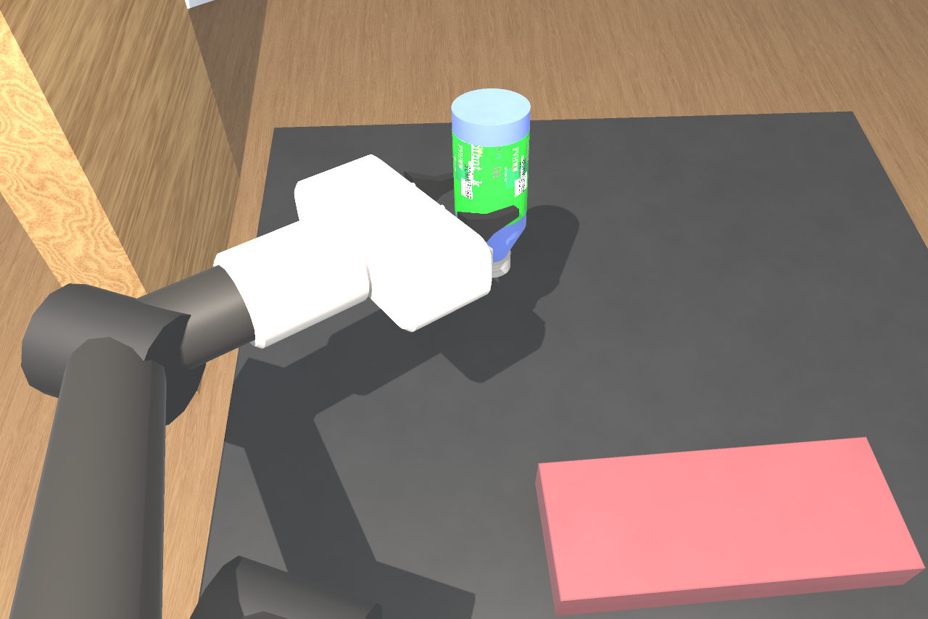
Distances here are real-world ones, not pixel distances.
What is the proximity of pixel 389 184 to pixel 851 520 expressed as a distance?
0.403 metres

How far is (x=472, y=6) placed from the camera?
234.8 centimetres

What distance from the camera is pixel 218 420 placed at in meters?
1.483

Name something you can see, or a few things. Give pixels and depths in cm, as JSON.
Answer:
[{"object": "bottle", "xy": [492, 161], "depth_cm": 50.4}]

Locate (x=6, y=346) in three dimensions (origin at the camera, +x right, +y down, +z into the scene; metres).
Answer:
(-0.935, 0.076, 1.586)

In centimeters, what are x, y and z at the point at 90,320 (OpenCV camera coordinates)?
(-19.7, 0.6, 40.9)

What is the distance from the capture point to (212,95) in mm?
1676

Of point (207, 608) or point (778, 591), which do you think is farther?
point (778, 591)

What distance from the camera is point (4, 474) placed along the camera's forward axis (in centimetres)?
141.5

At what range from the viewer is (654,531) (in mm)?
550

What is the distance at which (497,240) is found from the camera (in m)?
0.546

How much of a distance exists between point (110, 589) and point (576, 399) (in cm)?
44.8

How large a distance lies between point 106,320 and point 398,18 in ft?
6.859

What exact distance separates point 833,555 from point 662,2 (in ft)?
7.089

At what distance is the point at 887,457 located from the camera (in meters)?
0.625

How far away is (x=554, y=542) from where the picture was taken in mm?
545

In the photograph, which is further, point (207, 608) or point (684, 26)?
point (684, 26)
